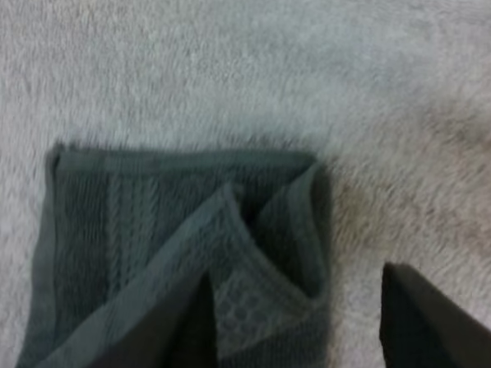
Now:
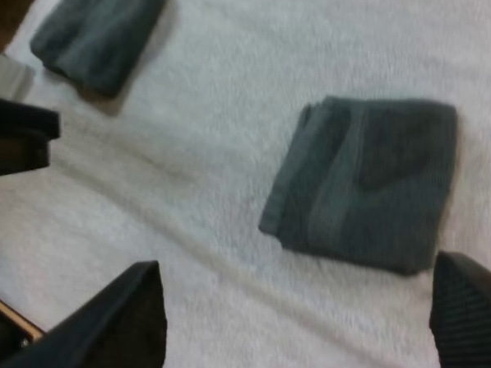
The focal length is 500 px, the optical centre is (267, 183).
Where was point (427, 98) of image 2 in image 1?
[263, 120]
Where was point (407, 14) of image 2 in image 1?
out of view
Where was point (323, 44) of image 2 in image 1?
[65, 10]
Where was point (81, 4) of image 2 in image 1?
out of view
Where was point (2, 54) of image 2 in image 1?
out of view
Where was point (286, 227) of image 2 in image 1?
out of view
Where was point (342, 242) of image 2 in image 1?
out of view
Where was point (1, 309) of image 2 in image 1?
out of view
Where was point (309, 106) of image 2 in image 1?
[57, 148]
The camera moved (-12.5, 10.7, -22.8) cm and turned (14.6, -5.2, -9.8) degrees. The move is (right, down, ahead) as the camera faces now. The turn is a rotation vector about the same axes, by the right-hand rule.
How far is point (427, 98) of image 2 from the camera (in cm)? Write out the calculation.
Match in image 1: (263, 120)
Lens distortion: small
Corrected for the turn = (263, 120) rotated by (-14.6, 5.2, 9.8) degrees = (308, 252)
Shift in y = 252 - 98 = 154 px
Pixels from centre = 252 - 183 = 69 px
Depth = (focal length * move down - pixels from centre * move ahead) / shift = (500 * 10.7 - 69 * (-22.8)) / 154 = (5350 - (-1573.2)) / 154 = 6923.2 / 154 = 45.0 cm
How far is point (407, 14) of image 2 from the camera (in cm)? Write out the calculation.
Match in image 1: out of view, so can't triangulate
Depth: about 48.5 cm
